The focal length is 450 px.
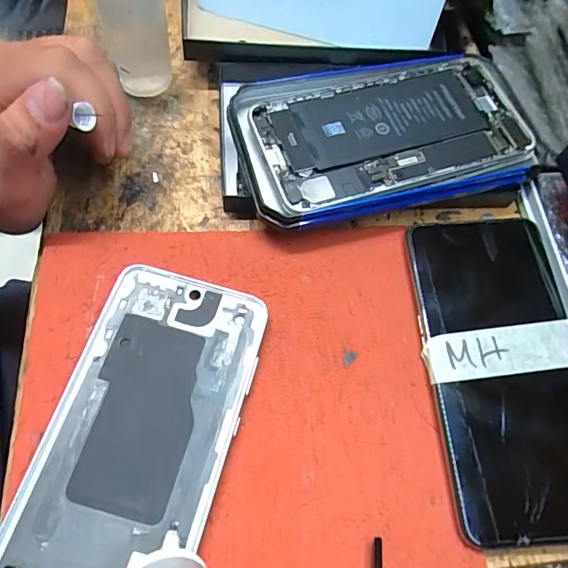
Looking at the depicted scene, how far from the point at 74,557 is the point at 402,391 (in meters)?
0.16

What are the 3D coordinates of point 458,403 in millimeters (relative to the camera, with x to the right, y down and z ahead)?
(83, 57, 212)

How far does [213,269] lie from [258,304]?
3.3 centimetres

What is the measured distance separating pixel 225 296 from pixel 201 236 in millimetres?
43

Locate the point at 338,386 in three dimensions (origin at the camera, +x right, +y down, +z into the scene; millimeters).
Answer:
(27, 51, 222)

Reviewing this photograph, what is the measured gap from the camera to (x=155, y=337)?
0.22 meters

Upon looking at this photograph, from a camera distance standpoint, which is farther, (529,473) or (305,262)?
(305,262)

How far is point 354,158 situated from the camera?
0.25 metres

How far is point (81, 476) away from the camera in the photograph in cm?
18.9

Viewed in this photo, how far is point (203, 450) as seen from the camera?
196mm

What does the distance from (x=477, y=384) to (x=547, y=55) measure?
0.647 feet

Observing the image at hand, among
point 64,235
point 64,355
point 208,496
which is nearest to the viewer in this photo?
point 208,496

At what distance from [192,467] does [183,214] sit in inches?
5.41

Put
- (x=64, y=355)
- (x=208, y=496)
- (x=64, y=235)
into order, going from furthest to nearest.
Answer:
(x=64, y=235)
(x=64, y=355)
(x=208, y=496)

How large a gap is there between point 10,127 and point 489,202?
0.25 m

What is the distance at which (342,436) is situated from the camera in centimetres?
21.2

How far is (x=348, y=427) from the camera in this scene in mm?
214

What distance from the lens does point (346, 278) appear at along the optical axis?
244 mm

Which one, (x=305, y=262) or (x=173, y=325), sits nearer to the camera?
(x=173, y=325)

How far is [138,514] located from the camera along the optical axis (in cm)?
18.6

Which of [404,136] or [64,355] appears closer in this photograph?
[64,355]

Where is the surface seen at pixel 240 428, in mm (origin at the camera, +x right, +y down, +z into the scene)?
(-21, 68, 209)

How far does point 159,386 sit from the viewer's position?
20.7cm
